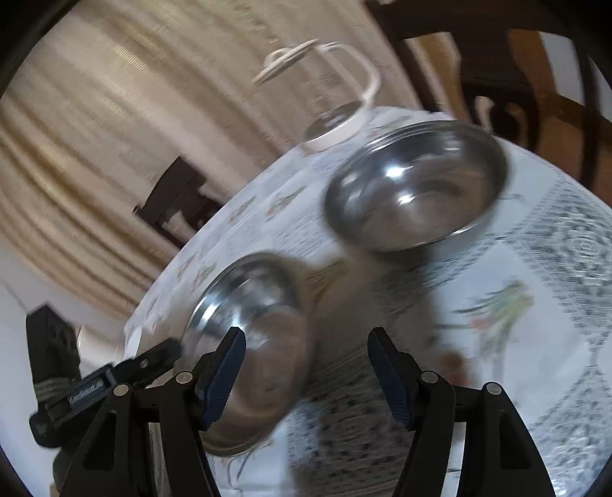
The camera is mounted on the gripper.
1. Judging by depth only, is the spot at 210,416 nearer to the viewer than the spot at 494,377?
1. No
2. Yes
2
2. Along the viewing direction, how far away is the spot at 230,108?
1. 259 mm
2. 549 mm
2
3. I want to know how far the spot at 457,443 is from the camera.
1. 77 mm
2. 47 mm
1
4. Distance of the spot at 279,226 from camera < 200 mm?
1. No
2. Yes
1
